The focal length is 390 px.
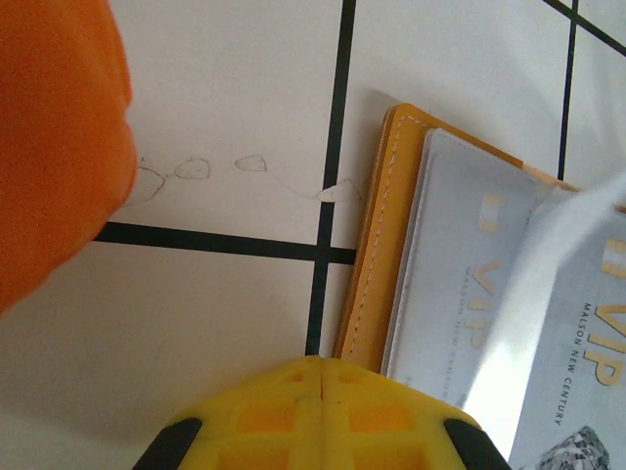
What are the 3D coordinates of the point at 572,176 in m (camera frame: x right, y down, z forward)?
(0.101, -0.023, 0.149)

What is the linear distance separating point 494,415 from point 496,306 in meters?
0.033

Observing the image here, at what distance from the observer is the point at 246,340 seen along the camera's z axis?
0.288 feet

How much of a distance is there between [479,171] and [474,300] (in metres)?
0.038

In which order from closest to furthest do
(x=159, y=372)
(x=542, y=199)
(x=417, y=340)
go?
(x=159, y=372)
(x=417, y=340)
(x=542, y=199)

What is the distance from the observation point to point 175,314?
0.080 m

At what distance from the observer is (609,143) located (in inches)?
6.35

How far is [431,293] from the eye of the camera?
0.343ft

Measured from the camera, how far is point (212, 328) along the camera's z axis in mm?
84

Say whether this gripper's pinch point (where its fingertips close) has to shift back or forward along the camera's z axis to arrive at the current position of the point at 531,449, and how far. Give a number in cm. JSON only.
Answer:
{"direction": "forward", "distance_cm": 2.8}

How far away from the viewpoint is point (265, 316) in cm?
9.0

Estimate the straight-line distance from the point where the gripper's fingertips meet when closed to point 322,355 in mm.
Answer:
6

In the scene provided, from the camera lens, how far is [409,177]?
0.101 meters

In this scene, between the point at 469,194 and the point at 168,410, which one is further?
the point at 469,194

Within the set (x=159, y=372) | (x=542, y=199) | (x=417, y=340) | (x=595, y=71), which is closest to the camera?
(x=159, y=372)

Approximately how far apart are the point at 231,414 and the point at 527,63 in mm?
145

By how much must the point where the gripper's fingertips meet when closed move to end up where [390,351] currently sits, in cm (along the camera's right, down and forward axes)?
(1.9, -0.5, 0.6)

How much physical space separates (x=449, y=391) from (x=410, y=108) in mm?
79

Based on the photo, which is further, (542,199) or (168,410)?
(542,199)

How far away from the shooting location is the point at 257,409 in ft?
0.235

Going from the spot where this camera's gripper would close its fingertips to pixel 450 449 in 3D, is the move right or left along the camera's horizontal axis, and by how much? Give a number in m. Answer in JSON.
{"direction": "right", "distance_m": 0.019}

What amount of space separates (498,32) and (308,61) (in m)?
0.075

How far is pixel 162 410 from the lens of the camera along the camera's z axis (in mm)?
80

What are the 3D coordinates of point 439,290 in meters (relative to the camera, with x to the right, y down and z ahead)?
(0.035, 0.014, 0.106)

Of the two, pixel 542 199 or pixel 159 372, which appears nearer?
pixel 159 372

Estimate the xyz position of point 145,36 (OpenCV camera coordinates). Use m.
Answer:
(-0.033, -0.040, 0.076)

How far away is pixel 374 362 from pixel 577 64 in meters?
0.141
